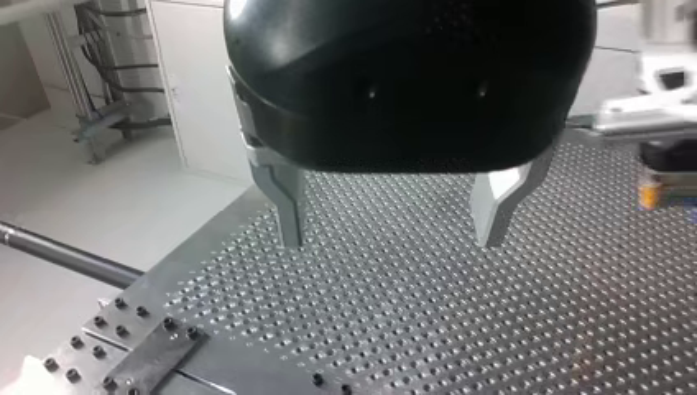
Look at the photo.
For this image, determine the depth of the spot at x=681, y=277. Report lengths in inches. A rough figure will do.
23
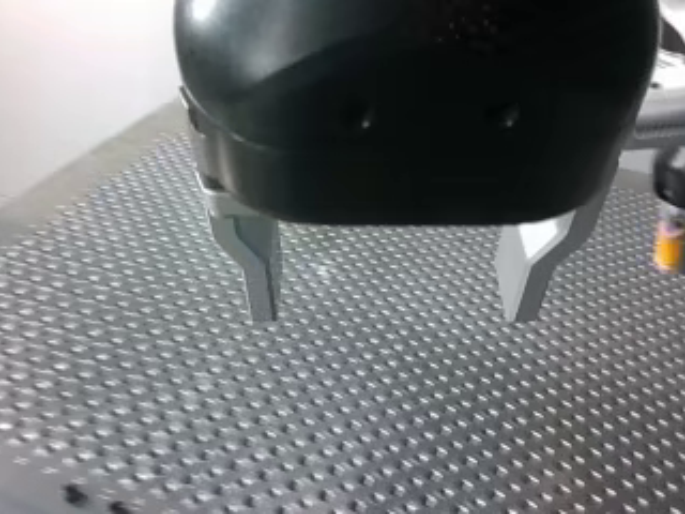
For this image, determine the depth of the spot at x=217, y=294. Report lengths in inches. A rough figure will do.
22
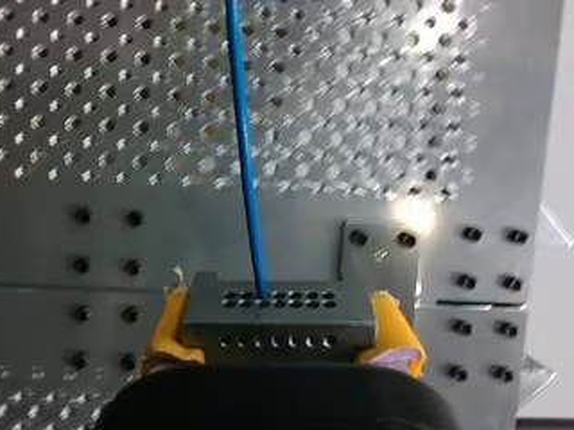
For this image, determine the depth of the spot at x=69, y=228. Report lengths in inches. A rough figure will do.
13
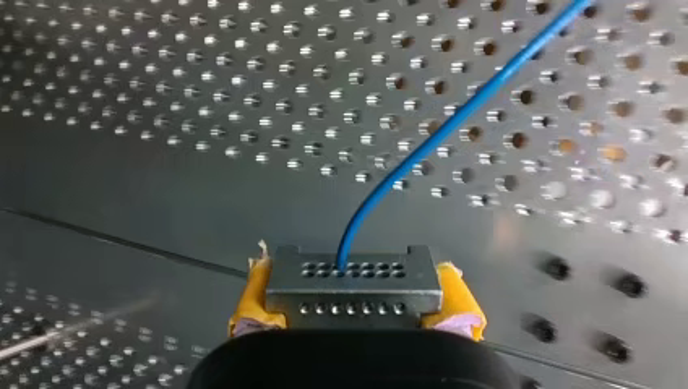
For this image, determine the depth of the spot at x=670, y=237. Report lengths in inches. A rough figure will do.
8
